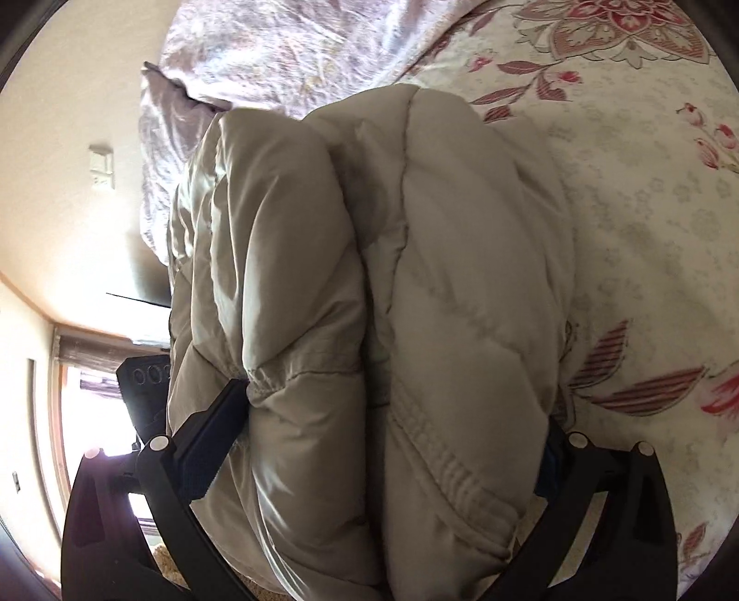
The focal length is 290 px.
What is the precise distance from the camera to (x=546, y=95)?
9.8 cm

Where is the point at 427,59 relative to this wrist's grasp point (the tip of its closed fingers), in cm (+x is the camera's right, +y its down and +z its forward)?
(5.1, -25.0, 5.1)

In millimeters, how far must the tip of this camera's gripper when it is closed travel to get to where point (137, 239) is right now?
1105

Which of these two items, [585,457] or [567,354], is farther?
[567,354]

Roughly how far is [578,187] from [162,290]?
1.379 meters

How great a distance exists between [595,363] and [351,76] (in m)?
0.309

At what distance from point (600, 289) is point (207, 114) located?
48.4 cm

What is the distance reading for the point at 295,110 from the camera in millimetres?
274

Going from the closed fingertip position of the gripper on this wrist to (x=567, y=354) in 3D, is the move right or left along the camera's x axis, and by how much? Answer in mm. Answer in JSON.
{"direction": "right", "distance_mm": 73}

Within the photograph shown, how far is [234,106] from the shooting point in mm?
296

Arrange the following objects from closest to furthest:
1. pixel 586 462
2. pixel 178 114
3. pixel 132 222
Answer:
1. pixel 586 462
2. pixel 178 114
3. pixel 132 222

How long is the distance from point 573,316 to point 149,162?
63.6 centimetres

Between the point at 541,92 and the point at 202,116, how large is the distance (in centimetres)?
43.3

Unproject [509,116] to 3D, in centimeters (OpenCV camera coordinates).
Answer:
(7.7, -10.1, 11.8)

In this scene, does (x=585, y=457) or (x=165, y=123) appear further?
(x=165, y=123)

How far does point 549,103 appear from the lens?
97mm

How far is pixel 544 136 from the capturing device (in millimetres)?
101

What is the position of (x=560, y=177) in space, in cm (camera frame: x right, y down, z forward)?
(8.4, -5.4, 9.5)

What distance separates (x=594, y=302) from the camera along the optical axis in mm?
80

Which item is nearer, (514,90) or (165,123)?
(514,90)

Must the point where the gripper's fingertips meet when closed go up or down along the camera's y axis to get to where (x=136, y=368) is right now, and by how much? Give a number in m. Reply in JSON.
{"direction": "down", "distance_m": 0.037}

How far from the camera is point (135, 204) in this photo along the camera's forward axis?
61.5 cm

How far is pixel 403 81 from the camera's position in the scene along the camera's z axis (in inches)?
7.92

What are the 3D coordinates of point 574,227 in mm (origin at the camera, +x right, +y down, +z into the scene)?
(83, -29, 90)

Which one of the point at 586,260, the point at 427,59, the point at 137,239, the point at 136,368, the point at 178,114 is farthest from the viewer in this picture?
the point at 137,239

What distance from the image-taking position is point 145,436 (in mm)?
155

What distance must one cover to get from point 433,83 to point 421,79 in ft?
0.068
